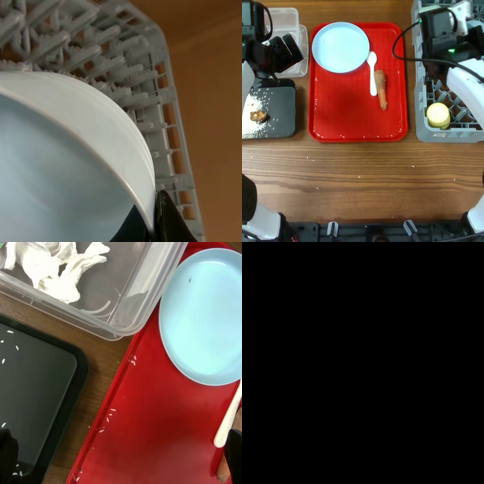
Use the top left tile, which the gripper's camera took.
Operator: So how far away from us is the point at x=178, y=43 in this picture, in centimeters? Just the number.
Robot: 59
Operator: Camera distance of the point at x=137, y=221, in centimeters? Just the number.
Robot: 7
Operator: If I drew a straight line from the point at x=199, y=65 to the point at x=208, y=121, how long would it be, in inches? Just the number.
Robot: 6
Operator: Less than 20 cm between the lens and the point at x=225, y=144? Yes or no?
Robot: no
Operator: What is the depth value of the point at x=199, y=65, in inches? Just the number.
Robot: 22
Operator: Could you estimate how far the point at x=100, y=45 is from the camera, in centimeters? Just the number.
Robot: 41
